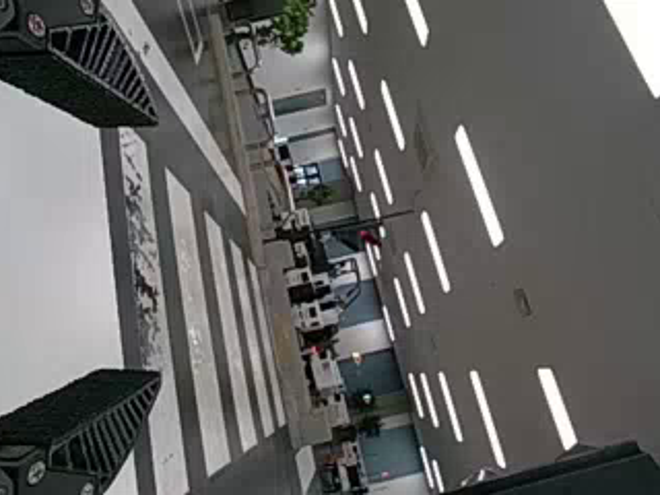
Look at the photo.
Query: Range to the point at [275, 291]? Round it. Use a full sentence.
Result: From the lens, the point at [275, 291] is about 7.4 meters away.
Query: When you look at this photo, can you tell me which of the two, the point at [316, 188] or the point at [456, 135], is positioned farther away from the camera that took it? Use a full sentence.
Result: Measured from the camera, the farther of the point at [316, 188] and the point at [456, 135] is the point at [316, 188].
Query: How long would a straight line from the point at [483, 23] to the point at [275, 291] be? Round it. Use a full sentence.
Result: The Euclidean distance from the point at [483, 23] to the point at [275, 291] measures 5.0 meters.
